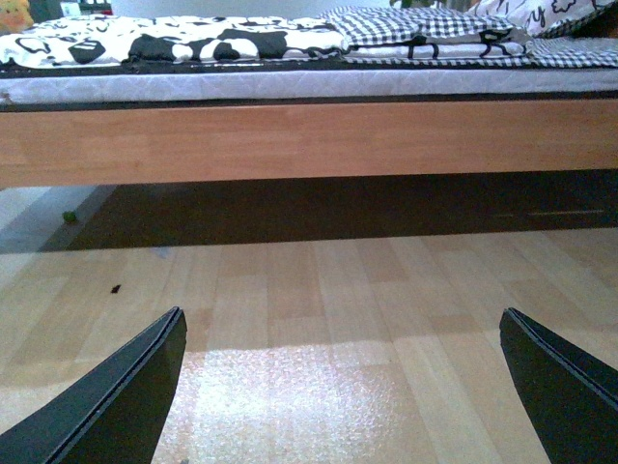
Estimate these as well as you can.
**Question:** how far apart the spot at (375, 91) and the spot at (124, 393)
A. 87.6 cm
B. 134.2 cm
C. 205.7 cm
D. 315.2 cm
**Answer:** A

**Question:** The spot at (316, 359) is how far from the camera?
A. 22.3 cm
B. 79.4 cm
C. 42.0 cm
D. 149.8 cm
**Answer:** B

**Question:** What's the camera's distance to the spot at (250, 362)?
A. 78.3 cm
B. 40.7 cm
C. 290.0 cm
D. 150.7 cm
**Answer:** A

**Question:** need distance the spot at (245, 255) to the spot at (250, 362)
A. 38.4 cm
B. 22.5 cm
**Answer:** A

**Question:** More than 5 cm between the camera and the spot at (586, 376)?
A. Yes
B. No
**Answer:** A

